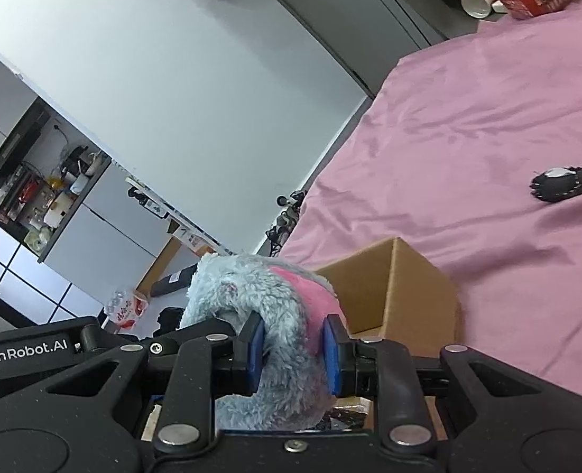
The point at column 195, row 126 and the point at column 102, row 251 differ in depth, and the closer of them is the point at column 195, row 126.
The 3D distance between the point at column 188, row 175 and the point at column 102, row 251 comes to 131 centimeters.
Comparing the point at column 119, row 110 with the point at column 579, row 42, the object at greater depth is the point at column 119, row 110.
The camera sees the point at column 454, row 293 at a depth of 29 centimeters.
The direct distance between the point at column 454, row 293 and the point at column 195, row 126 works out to 130 centimeters.
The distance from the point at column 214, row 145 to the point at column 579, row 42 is 129 centimeters.
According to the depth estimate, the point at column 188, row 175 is 143 centimeters from the camera.
